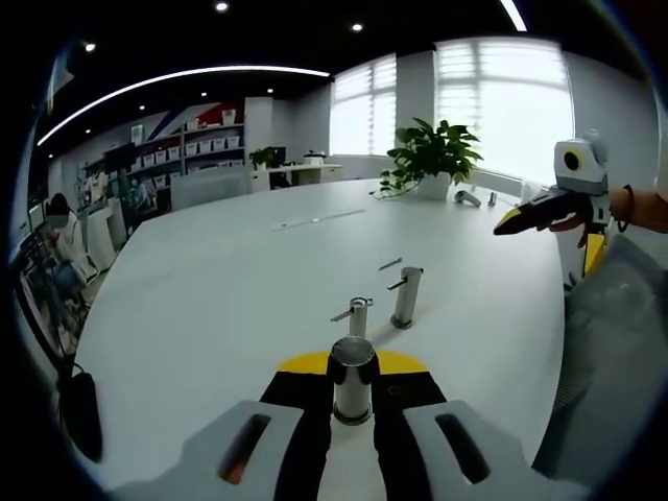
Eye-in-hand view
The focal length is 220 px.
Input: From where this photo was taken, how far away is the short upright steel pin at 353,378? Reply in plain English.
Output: It's 0.09 m away.
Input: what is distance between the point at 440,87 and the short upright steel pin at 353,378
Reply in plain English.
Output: My estimate is 3.19 m.
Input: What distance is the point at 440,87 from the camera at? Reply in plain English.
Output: Around 2.05 m.
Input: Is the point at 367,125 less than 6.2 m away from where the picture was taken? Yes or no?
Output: Yes
